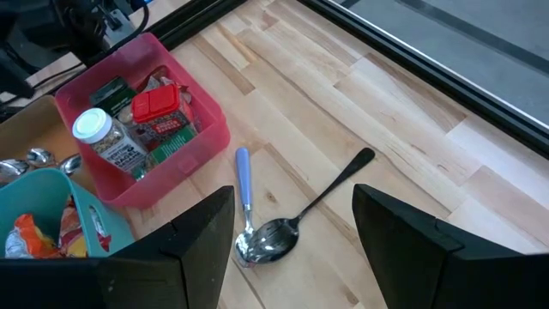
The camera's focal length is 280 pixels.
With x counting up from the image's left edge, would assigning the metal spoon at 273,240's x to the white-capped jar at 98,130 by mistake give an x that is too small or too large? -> too large
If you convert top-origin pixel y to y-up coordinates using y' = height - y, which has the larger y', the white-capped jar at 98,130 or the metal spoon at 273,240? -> the white-capped jar
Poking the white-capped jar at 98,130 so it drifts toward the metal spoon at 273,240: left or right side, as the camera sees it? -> left
